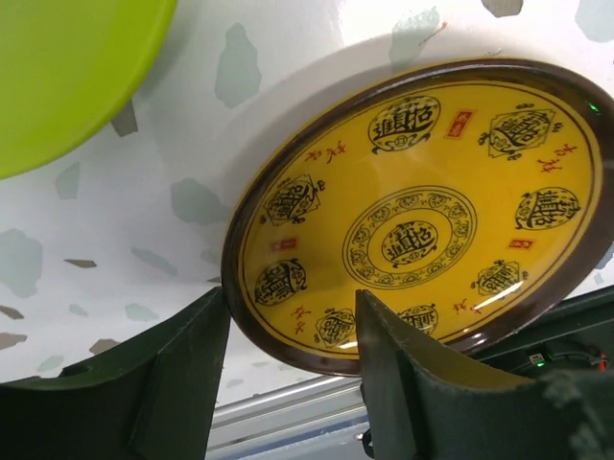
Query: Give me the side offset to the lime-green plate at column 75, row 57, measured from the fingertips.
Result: The horizontal offset in the image from the tool tip to the lime-green plate at column 75, row 57 is 4.6 cm left.
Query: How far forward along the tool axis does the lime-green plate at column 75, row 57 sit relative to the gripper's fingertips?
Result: The axial distance from the jaws to the lime-green plate at column 75, row 57 is 0.5 cm.
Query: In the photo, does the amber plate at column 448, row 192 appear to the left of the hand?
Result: no
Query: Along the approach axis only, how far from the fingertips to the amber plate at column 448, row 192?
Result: The amber plate at column 448, row 192 lies ahead of the gripper tips, along the gripper axis, by 2.1 cm.
